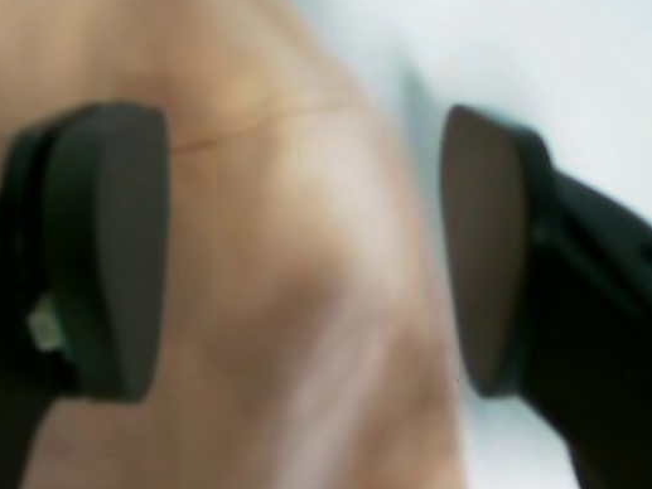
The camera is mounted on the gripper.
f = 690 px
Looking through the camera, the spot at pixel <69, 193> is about 80 mm away.
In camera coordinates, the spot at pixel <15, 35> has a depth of 174 mm.
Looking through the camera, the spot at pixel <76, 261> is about 82 mm away.
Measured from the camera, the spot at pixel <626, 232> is 80 mm away.
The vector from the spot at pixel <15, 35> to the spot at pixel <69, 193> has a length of 117 mm.
